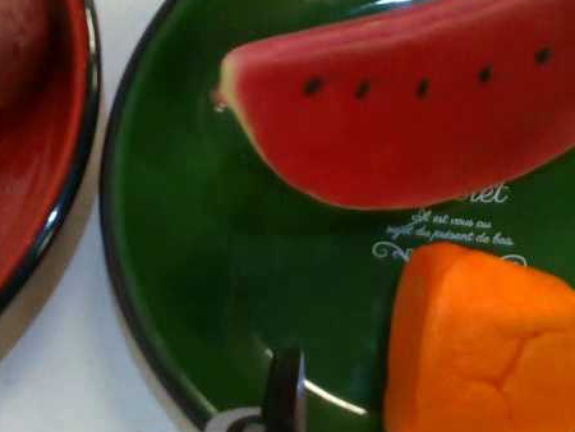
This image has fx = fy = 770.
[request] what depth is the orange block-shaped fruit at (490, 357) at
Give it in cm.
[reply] 20.3 centimetres
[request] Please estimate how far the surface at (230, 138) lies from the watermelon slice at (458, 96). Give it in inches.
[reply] 3.6 inches
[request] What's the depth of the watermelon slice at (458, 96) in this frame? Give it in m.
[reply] 0.226 metres
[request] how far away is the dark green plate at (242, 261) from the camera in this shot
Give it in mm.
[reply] 270 millimetres
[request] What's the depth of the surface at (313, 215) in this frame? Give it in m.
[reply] 0.274 metres
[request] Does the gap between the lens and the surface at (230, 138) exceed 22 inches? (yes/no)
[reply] no
